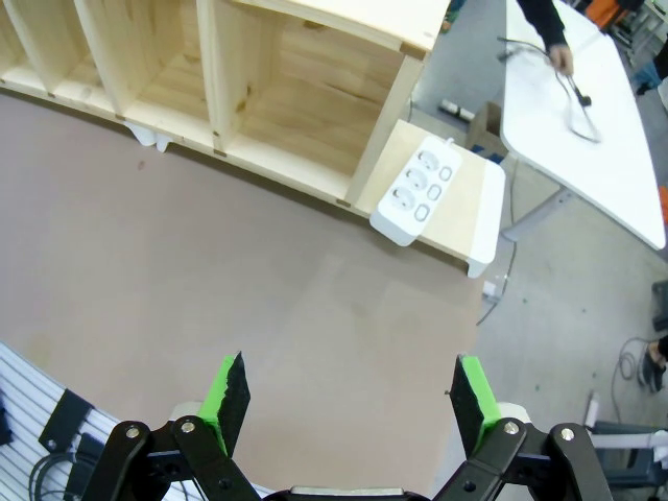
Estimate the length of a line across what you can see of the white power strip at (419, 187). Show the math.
Actual size ≈ 6.9 cm
Endpoints: (398, 174), (439, 201)
Size in pixels = √((439 - 398)² + (201 - 174)²) = 49 px
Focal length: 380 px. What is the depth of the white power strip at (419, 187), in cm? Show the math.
Distance = focal length · actual size / size in pixels = 380 · 6.9 / 49 = 53.5 cm
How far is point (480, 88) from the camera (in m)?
2.10
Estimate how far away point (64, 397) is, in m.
0.52
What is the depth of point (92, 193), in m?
0.52
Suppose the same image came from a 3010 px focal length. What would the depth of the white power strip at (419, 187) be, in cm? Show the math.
Distance = focal length · actual size / size in pixels = 3010 · 6.9 / 49 = 423.9 cm
